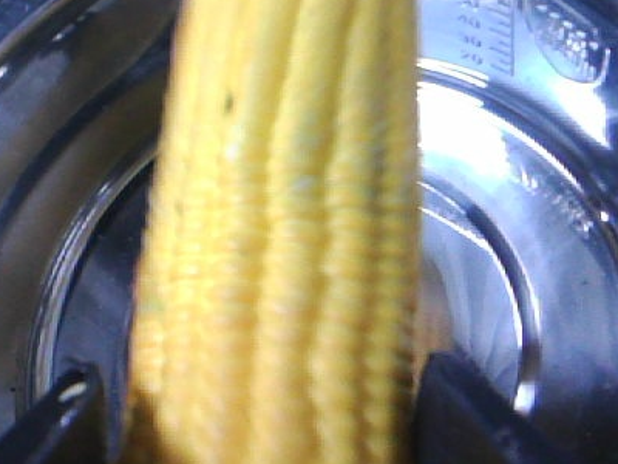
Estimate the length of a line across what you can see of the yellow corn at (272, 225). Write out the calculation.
True size ≈ 4.3 cm
Opposite edges: (148, 216), (419, 236)
Size in pixels = √((419 - 148)² + (236 - 216)²) = 272 px
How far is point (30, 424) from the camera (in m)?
0.10
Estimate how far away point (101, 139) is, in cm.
24.3
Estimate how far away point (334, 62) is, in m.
0.11
